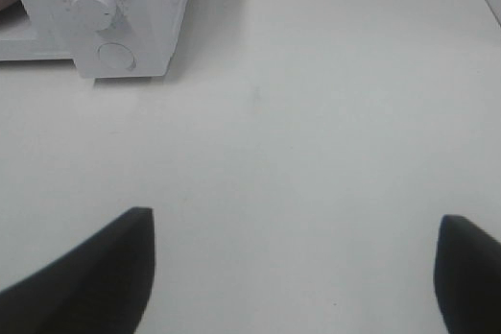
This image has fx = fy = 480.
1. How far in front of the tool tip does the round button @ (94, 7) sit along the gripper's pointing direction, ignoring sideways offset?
35.4 centimeters
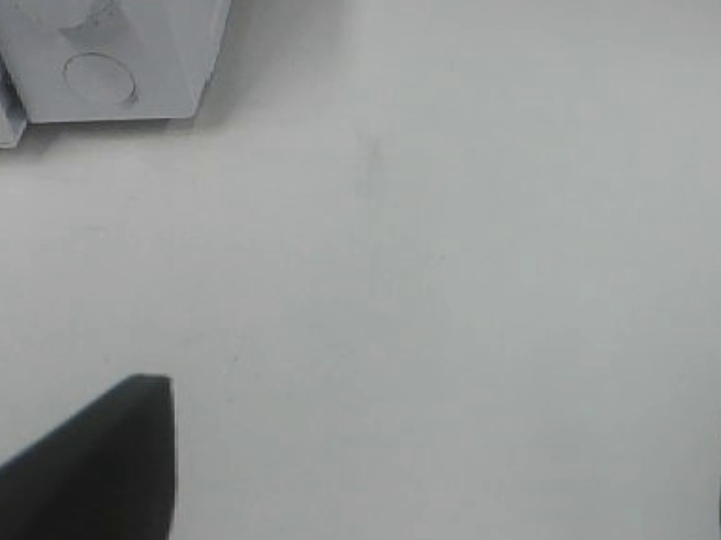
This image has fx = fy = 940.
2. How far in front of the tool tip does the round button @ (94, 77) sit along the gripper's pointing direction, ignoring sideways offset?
39.3 centimeters
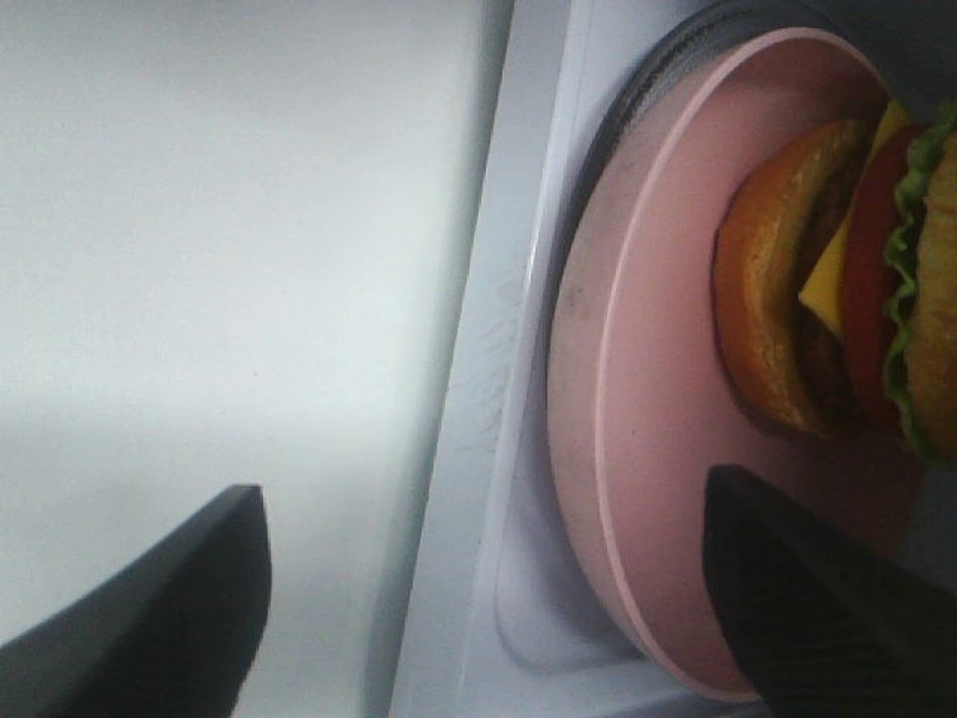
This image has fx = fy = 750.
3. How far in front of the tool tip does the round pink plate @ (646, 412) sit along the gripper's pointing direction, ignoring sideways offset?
11.5 centimeters
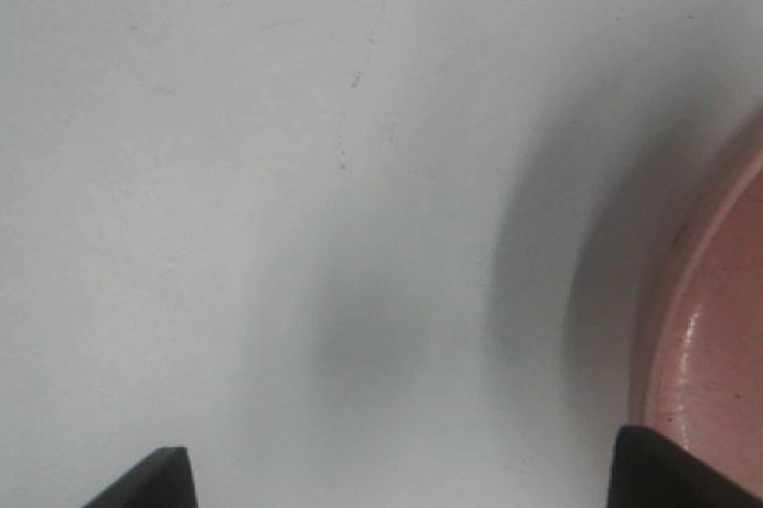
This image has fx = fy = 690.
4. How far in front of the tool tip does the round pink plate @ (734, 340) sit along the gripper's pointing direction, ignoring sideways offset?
8.0 centimeters
